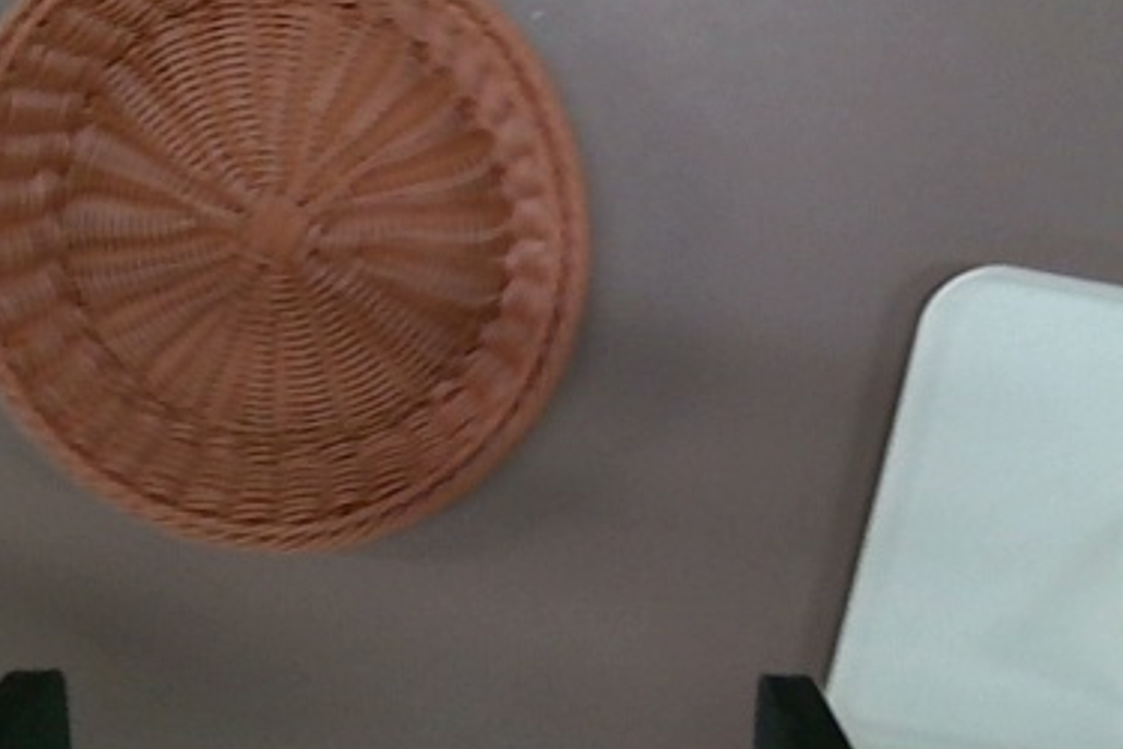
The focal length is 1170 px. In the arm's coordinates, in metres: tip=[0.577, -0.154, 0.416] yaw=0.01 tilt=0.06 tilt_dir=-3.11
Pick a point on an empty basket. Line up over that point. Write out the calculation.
Empty basket: at (271, 226)
Going straight down, the gripper lands at: (524, 291)
Offset right in the picture: about -0.123 m
Offset up in the picture: about 0.029 m
Picture right, in the arm's axes = (cos(yaw), sin(yaw)) = (cos(0.01), sin(0.01)) = (1.000, 0.010)
Picture up, in the arm's axes = (-sin(yaw), cos(yaw)) = (-0.010, 1.000)
Move = offset right * picture right + offset up * picture up = -0.123 * (1.000, 0.010) + 0.029 * (-0.010, 1.000) = (-0.123, 0.028) m
New position = tip + move = (0.577, -0.154) + (-0.123, 0.028) = (0.454, -0.126) m
Length of the move = sqrt((-0.123)^2 + 0.028^2) = 0.126 m
Lined up already (within 0.02 m)? 0.126 >= 0.02, so no
